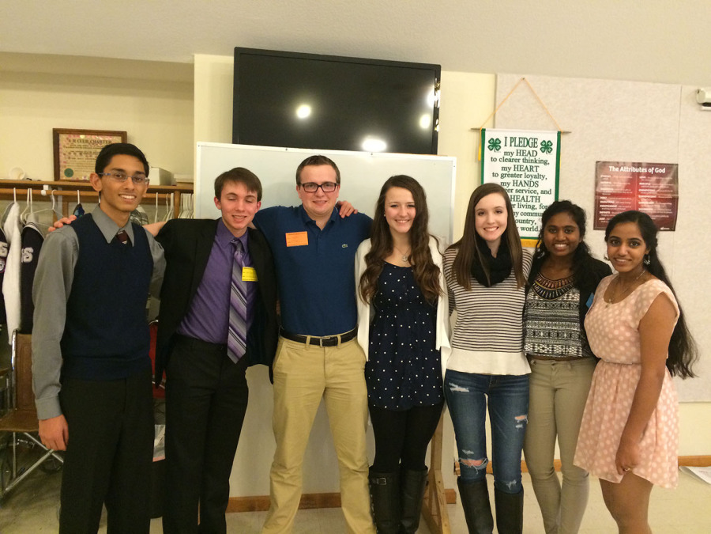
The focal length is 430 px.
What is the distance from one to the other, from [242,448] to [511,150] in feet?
8.44

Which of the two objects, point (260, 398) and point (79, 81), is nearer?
point (260, 398)

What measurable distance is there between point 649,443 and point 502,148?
195 centimetres

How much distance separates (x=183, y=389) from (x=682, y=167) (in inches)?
139

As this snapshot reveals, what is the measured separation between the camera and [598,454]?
168cm

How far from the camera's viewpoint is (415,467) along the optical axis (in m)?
2.01

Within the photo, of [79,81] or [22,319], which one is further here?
[79,81]

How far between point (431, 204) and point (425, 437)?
129cm

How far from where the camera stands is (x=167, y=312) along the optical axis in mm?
1841

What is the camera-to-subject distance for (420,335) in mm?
1932

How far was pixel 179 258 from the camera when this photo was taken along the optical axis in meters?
1.86

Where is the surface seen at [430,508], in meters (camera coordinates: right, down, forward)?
(0.43, 1.38, 2.46)

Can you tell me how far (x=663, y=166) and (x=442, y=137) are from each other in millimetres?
1613

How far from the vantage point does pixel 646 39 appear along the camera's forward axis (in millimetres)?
2428

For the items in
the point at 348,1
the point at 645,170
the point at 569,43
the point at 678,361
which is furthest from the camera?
the point at 645,170

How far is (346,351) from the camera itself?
6.49ft

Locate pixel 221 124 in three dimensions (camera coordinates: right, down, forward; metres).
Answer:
(-0.83, -0.88, 2.67)

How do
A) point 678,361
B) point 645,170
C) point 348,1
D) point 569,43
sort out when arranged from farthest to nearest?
1. point 645,170
2. point 569,43
3. point 348,1
4. point 678,361

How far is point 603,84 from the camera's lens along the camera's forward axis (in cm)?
296

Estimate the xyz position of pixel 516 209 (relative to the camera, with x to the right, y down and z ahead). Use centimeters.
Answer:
(108, -39, 290)

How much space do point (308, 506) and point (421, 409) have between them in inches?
48.8

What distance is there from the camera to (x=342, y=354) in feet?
6.46

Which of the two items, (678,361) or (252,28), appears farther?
(252,28)
